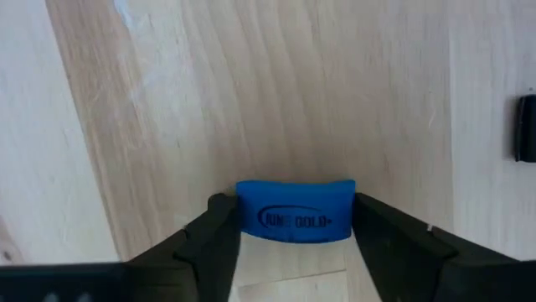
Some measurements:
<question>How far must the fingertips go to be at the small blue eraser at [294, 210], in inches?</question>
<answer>About 0.7 in.</answer>
